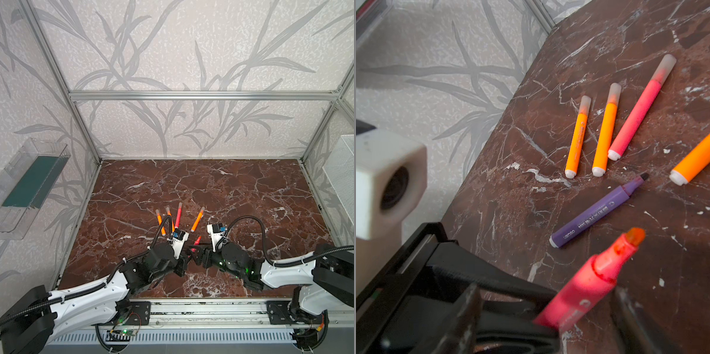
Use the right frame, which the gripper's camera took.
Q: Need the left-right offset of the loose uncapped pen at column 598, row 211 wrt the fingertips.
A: 0.059 metres to the right
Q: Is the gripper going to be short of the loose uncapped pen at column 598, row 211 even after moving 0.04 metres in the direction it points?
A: yes
